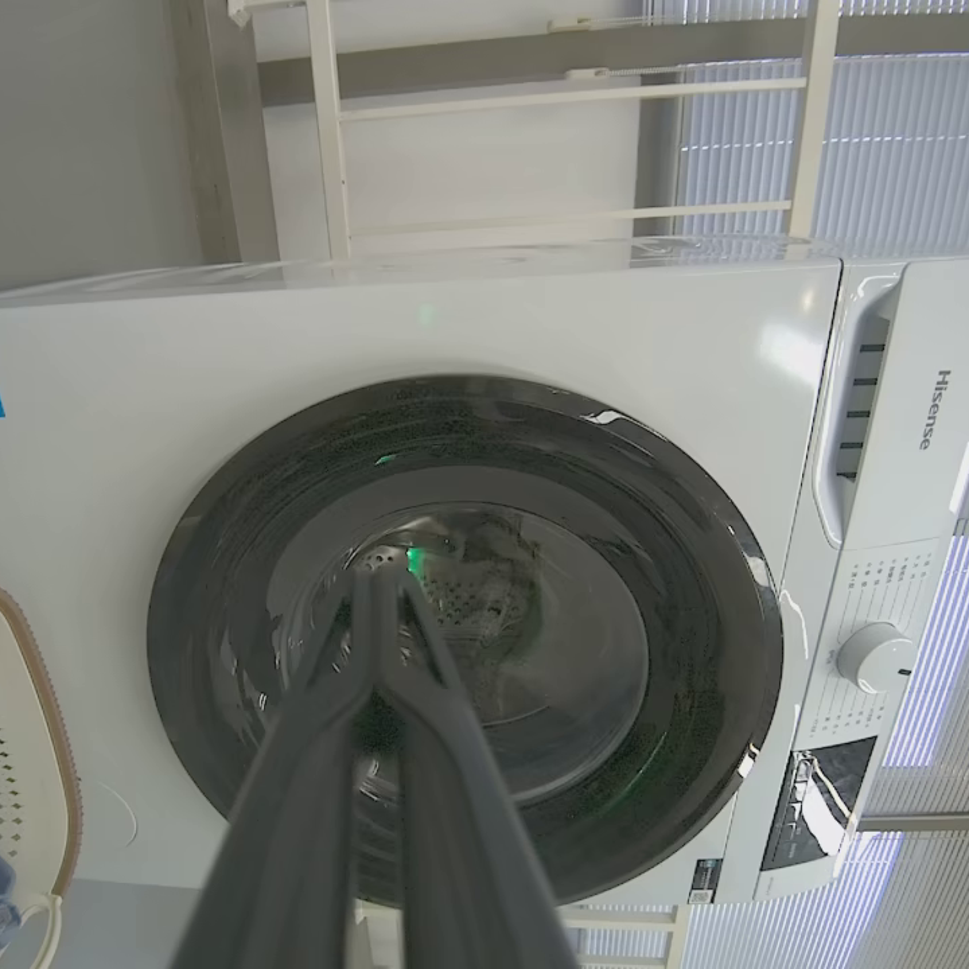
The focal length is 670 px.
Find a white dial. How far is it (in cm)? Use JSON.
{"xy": [874, 658], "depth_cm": 46.3}
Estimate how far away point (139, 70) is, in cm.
83.1
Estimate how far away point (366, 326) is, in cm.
40.6
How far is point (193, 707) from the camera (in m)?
0.495
